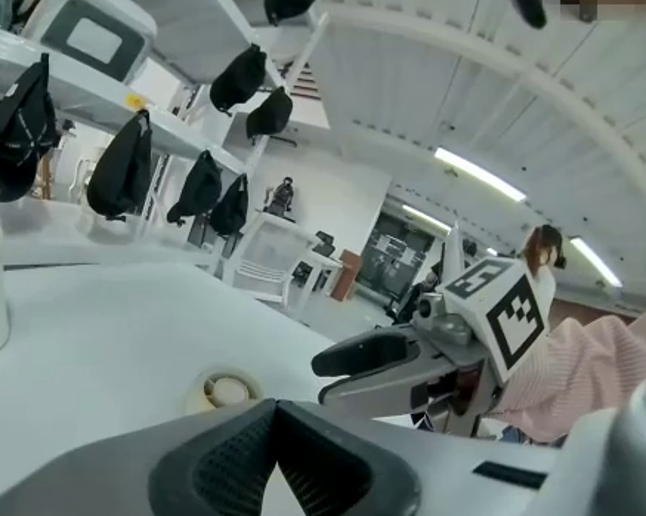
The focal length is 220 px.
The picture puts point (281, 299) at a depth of 55.2 in.
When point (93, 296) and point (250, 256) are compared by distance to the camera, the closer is point (93, 296).
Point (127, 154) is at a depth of 14.2 in.
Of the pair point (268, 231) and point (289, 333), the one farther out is point (268, 231).
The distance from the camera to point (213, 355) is 10.1 in.
